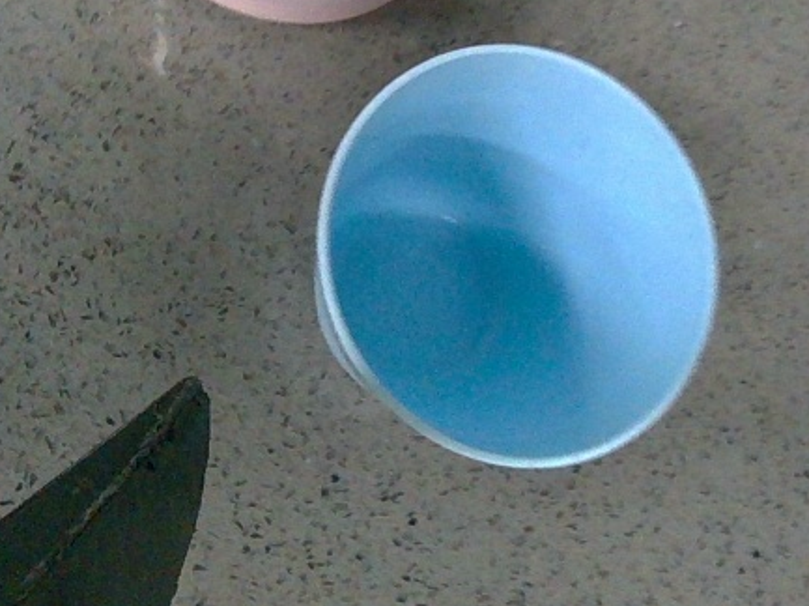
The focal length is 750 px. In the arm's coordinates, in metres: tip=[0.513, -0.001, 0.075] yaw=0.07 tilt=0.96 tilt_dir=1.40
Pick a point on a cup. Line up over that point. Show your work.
Cup: at (516, 270)
Spot straight below the gripper: (349, 458)
Offset right in the picture: about 0.040 m
Offset up in the picture: about 0.050 m
Picture right, in the arm's axes = (cos(yaw), sin(yaw)) = (cos(0.07), sin(0.07)) = (0.998, 0.070)
Picture up, in the arm's axes = (-sin(yaw), cos(yaw)) = (-0.070, 0.998)
Move = offset right * picture right + offset up * picture up = 0.040 * (0.998, 0.070) + 0.050 * (-0.070, 0.998) = (0.036, 0.053) m
Goal = tip + move = (0.513, -0.001) + (0.036, 0.053) = (0.549, 0.052) m
Distance to move = sqrt(0.036^2 + 0.053^2) = 0.064 m
Already lined up (within 0.02 m)? 0.064 >= 0.02, so no
